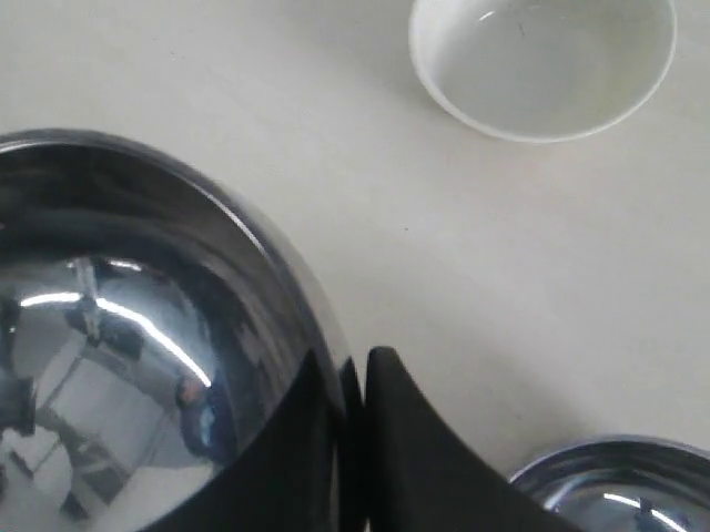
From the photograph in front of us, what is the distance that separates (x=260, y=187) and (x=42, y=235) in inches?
7.42

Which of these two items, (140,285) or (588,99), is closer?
(140,285)

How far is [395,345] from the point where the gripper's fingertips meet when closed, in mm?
176

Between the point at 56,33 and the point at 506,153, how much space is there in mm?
318

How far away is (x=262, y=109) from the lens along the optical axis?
34.7cm

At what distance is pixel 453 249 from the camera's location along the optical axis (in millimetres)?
305

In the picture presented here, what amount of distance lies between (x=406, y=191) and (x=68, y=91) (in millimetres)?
239

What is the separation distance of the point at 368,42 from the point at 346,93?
3.8cm

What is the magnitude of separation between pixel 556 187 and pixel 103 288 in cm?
24.4

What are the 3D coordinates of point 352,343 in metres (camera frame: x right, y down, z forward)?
(-0.001, 0.054, 0.297)

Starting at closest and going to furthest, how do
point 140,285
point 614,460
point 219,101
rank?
point 140,285 → point 614,460 → point 219,101

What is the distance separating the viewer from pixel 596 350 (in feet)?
0.920

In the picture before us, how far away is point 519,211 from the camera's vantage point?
0.306 metres

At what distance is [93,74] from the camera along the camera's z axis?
37.1 cm

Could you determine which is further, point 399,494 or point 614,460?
point 614,460

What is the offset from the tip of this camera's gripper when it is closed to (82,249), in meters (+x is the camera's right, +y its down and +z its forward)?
(-0.073, -0.030, 0.029)

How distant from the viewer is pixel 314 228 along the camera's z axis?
319 millimetres

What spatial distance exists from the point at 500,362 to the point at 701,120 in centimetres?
17.8

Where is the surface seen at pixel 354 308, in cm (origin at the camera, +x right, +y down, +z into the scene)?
(0.1, 3.6, 30.2)

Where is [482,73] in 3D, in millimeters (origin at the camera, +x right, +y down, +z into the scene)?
(77, -102, 330)

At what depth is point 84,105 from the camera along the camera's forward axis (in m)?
0.365

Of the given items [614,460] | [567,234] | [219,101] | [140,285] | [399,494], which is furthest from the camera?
[219,101]

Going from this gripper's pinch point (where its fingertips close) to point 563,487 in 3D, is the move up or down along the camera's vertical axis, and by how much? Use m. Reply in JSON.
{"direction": "down", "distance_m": 0.080}

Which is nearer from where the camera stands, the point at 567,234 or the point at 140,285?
the point at 140,285

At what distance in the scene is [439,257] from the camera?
30.4 centimetres

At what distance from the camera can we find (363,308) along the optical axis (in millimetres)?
301

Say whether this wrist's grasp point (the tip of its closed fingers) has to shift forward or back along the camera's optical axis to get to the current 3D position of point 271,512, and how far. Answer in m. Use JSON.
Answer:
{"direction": "back", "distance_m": 0.058}
